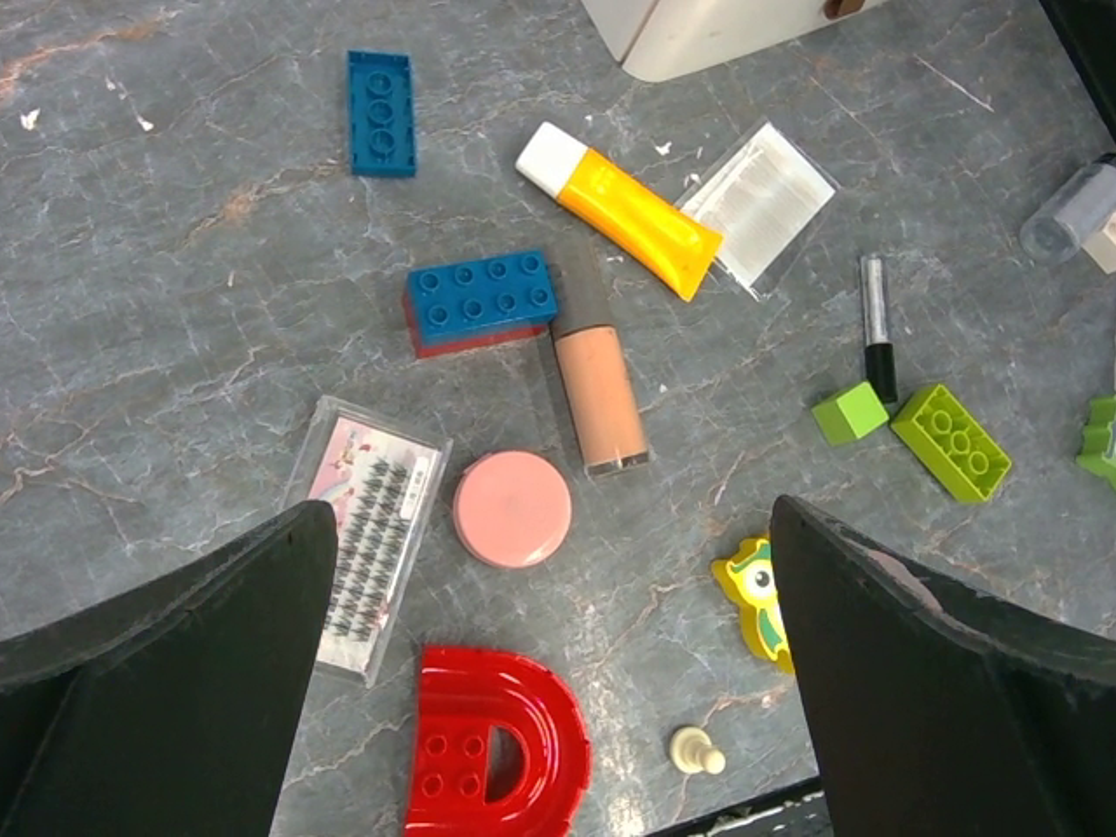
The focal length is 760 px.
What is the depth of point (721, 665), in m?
0.383
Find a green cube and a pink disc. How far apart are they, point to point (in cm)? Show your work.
Green cube: pixel (853, 414), depth ≈ 40.3 cm
Pink disc: pixel (513, 504), depth ≈ 35.2 cm
Offset in the image plane ≈ 18.4 cm
Depth offset = 40.3 - 35.2 = 5.1 cm
Straight-line distance = sqrt(offset in the image plane^2 + depth offset^2) = sqrt(18.4^2 + 5.1^2) = 19.1 cm
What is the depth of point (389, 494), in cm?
35.1
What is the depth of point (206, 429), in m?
0.337
